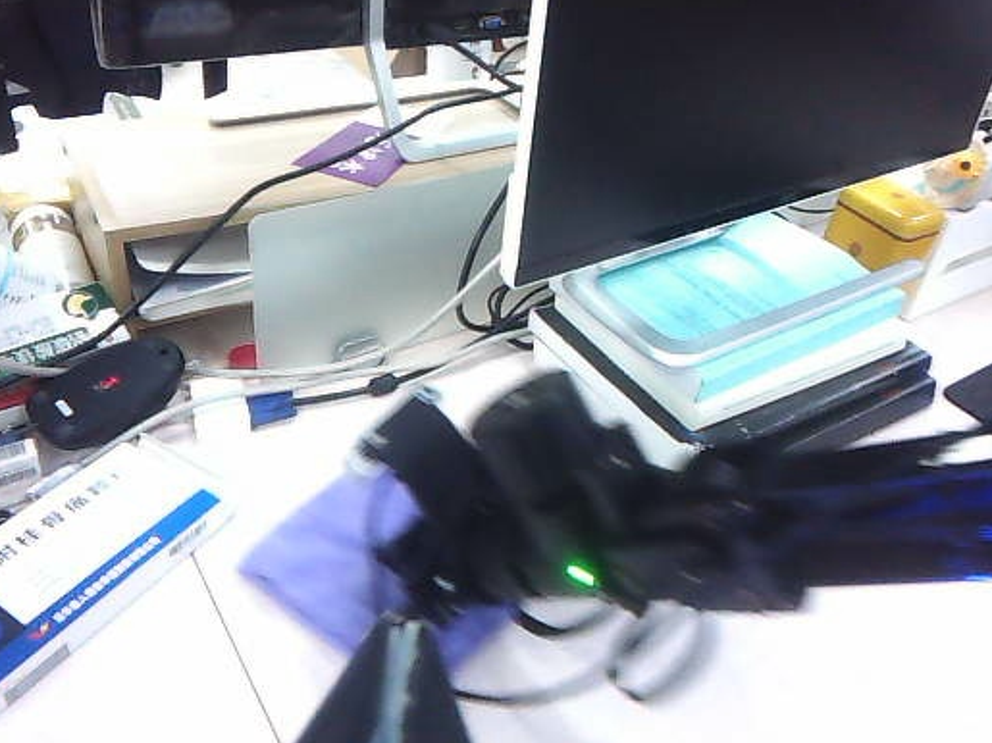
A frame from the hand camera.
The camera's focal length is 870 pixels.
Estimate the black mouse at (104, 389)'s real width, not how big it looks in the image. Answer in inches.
2.6 inches
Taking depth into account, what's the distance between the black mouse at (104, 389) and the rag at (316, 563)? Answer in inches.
8.3 inches
